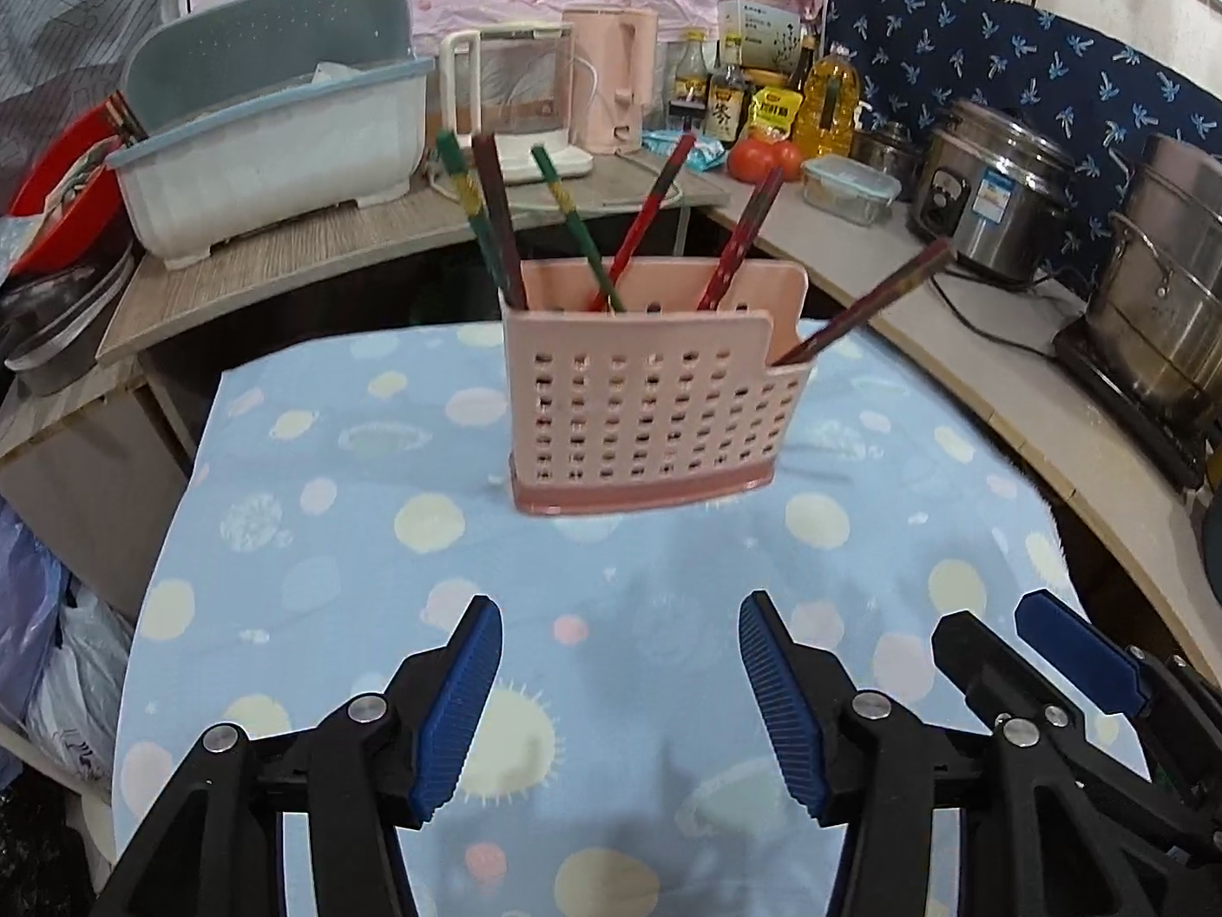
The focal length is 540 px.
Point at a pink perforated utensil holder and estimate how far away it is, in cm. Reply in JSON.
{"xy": [661, 403], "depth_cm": 29.4}
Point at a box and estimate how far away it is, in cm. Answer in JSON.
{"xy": [758, 34], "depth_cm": 86.2}
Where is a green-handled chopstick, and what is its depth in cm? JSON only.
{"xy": [450, 152], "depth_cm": 17.1}
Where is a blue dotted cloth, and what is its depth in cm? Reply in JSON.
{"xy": [623, 865], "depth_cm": 20.1}
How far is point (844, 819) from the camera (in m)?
0.062
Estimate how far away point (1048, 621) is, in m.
0.128
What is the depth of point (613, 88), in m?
0.653
